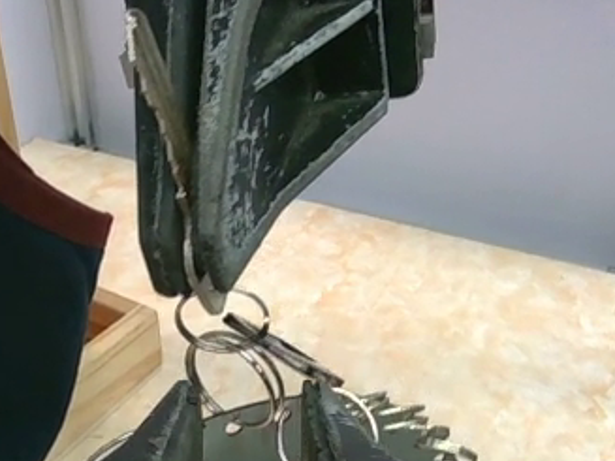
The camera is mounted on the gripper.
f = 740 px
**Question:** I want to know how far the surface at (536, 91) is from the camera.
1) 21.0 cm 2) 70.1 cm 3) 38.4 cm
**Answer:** 2

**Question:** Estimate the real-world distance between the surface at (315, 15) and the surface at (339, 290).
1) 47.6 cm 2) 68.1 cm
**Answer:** 1

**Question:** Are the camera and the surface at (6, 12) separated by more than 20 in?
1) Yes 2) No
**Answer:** 1

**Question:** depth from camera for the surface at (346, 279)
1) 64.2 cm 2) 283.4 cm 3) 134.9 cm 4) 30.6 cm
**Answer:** 1

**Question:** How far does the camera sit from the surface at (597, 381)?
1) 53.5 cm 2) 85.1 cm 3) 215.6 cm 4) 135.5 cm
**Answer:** 1

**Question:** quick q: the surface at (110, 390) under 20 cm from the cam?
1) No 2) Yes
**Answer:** 1

